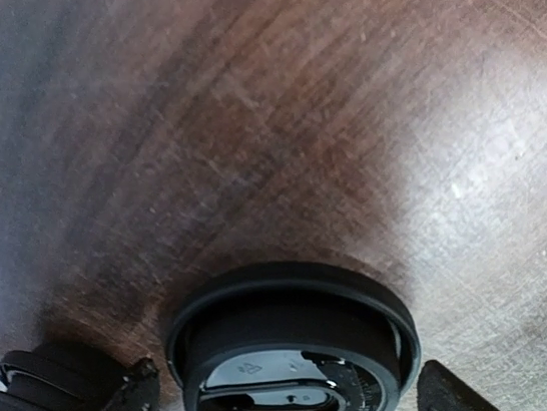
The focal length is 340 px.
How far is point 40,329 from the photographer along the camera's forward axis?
0.403ft

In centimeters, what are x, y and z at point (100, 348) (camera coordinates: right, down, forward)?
(-7.4, 6.0, 12.2)

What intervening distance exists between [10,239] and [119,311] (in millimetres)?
51

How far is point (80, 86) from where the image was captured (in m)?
0.076

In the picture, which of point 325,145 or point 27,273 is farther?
point 27,273

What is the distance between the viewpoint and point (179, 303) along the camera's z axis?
0.343ft

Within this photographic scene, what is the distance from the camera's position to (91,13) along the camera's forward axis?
67 mm

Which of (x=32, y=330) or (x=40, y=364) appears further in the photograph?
(x=32, y=330)

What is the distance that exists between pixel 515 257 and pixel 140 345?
138 mm

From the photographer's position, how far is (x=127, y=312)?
0.109 m

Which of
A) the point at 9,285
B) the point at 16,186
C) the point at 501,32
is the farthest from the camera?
the point at 9,285

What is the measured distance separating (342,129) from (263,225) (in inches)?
1.26

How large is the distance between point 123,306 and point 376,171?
0.310 feet

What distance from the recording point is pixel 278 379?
0.091 meters

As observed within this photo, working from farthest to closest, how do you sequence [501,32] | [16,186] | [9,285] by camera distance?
1. [9,285]
2. [16,186]
3. [501,32]

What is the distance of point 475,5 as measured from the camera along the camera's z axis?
6.0 cm

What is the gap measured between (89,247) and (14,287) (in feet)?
0.189

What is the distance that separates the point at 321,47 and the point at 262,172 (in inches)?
1.30

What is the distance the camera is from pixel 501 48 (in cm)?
6.3

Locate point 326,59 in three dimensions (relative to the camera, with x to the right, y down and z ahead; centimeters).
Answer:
(1.2, -3.2, 7.0)

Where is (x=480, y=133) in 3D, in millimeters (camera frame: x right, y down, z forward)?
(52, -18, 73)

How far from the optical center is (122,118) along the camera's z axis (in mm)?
79

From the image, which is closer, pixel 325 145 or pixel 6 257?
pixel 325 145
